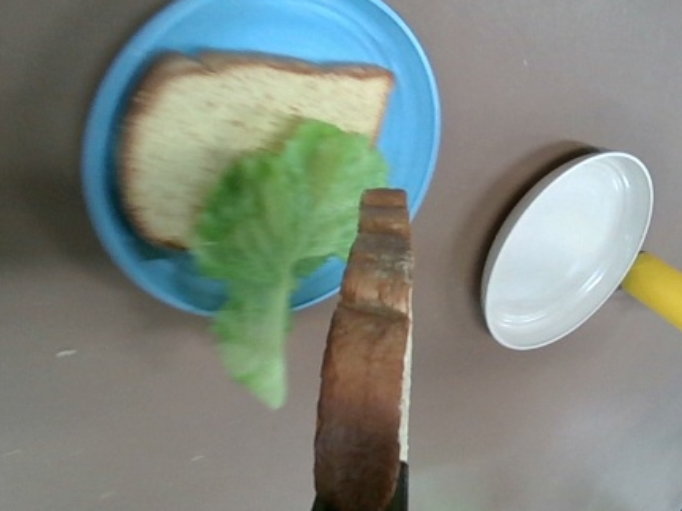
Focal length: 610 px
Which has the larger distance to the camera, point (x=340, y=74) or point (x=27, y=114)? point (x=340, y=74)
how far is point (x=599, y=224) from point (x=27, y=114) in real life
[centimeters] 47.9
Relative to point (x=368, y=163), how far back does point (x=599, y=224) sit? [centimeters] 20.6
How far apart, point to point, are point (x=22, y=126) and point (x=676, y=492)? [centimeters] 147.5
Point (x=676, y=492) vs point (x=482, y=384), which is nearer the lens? point (x=482, y=384)
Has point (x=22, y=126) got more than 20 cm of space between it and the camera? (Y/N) Y.
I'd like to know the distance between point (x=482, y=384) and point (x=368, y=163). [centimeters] 34.3
